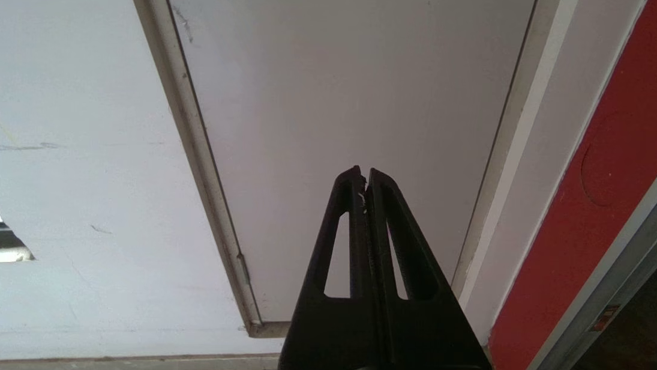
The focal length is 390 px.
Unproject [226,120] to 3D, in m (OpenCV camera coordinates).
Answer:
(-0.171, -0.108, 0.658)

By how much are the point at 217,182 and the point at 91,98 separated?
247 millimetres

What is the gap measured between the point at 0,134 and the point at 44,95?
0.414 ft

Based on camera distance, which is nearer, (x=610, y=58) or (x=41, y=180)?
(x=610, y=58)

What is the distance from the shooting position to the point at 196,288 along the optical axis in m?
0.92

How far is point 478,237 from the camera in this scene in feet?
2.80

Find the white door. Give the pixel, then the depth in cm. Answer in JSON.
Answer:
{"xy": [353, 85], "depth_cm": 62.1}

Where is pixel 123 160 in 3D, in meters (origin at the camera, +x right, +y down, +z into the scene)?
(-0.353, -0.043, 0.672)

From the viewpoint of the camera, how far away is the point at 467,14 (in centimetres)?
55.5

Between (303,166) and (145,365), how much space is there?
877 mm

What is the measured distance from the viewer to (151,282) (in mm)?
900

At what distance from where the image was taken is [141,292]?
3.047 feet

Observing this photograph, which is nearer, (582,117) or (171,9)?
(171,9)

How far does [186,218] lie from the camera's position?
76.5 centimetres

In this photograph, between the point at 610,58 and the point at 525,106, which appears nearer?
the point at 610,58

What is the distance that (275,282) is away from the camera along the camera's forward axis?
0.96 metres

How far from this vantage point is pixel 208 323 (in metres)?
1.02

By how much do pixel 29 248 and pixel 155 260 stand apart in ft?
0.86
